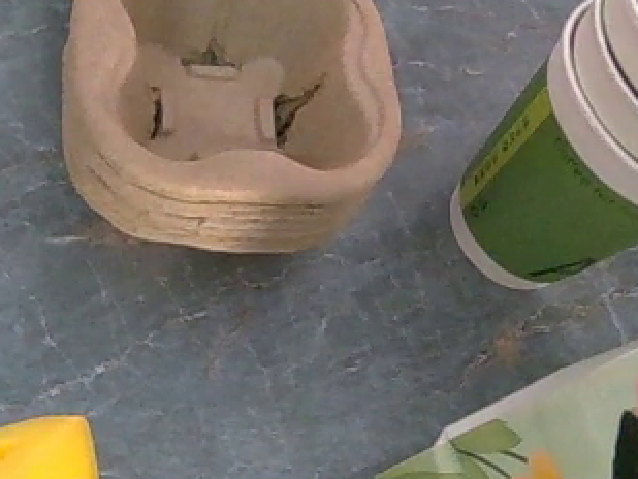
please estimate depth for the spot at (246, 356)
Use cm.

30.0 cm

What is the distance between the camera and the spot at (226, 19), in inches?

11.4 in

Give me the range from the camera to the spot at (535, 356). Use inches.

13.6 in

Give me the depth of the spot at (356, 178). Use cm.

25.3 cm

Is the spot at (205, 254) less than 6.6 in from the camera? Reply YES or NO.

NO

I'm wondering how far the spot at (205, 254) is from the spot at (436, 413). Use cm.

10.7 cm

